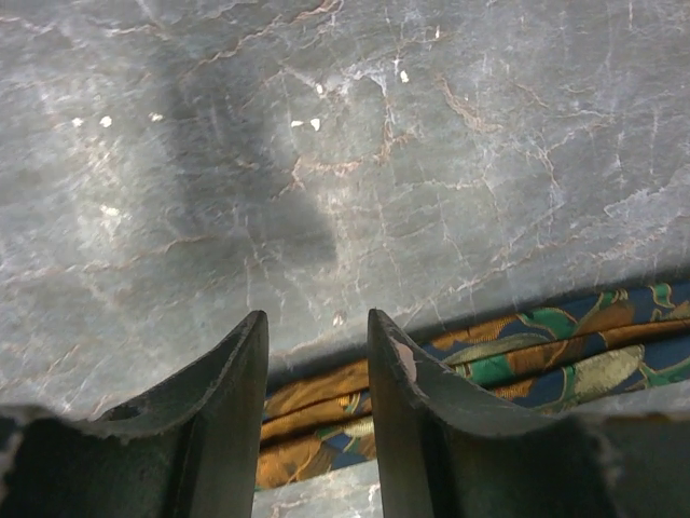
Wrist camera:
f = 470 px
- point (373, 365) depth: 12 cm
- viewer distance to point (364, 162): 16 cm
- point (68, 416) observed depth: 16 cm
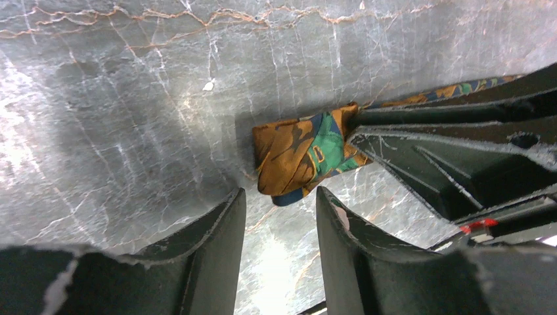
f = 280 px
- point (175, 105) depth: 12 cm
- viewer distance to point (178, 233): 9 cm
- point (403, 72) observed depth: 21 cm
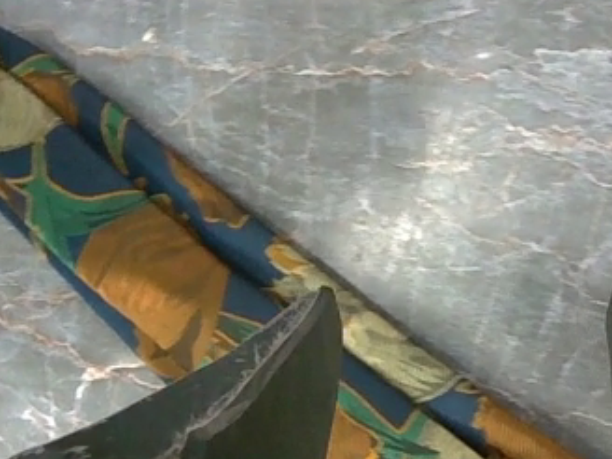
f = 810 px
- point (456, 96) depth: 22 cm
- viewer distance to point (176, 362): 24 cm
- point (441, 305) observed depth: 22 cm
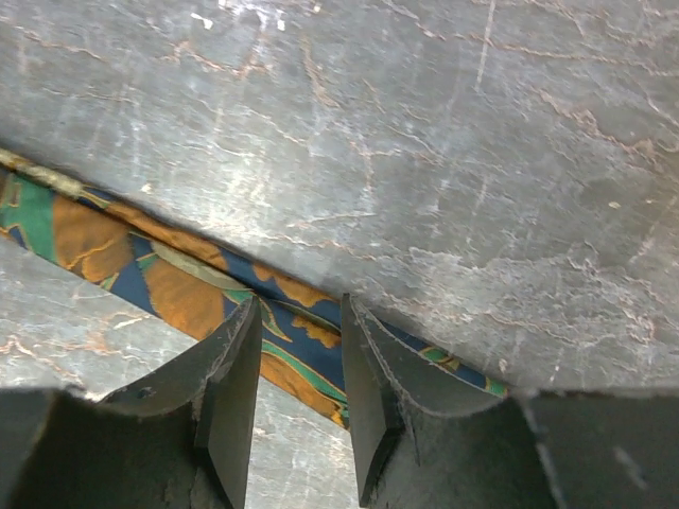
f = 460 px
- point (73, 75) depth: 20 cm
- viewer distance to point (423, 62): 18 cm
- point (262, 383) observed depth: 20 cm
